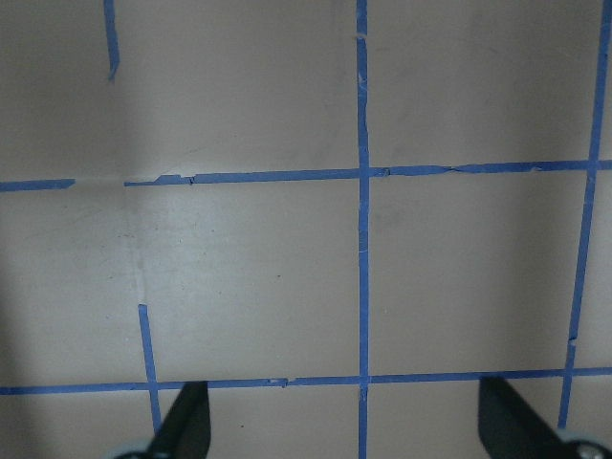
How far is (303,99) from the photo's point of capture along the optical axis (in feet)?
1.461

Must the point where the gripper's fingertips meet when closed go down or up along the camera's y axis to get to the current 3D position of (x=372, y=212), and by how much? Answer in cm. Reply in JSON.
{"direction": "up", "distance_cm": 7.5}

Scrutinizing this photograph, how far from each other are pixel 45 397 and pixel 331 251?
1.252ft

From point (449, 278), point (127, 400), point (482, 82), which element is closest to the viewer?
point (482, 82)

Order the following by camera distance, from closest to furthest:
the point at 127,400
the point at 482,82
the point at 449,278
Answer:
the point at 482,82, the point at 449,278, the point at 127,400

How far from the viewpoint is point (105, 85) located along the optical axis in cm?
44.0

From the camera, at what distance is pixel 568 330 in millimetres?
507

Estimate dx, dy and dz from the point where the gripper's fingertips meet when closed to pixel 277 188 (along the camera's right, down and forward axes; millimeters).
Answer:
(-46, -100, 307)

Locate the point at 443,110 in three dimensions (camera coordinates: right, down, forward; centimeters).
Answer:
(13.4, -11.8, 44.9)

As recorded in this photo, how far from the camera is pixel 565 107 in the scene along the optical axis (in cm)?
44.9

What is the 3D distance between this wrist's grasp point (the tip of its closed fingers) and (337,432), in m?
0.422

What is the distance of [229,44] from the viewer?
17.04 inches

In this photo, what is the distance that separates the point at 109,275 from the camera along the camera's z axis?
487 mm

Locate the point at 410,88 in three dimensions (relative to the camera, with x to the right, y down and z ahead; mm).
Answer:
(99, -139, 444)

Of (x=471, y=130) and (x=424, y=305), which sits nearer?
(x=471, y=130)

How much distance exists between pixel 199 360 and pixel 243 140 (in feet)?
0.848

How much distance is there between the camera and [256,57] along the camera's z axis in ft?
1.430

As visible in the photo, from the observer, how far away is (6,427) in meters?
0.530

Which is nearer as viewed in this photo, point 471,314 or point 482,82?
point 482,82

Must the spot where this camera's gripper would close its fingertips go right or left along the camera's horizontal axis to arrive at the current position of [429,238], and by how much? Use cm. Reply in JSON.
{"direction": "right", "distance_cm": 11.8}

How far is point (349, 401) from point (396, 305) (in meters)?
0.132

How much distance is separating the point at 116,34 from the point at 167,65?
56 millimetres

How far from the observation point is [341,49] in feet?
1.426

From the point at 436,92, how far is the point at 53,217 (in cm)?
42.1

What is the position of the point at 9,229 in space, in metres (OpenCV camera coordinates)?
(-0.325, 0.003, 0.473)

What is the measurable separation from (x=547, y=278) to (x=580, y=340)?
9.1 cm

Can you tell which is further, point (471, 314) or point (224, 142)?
point (471, 314)
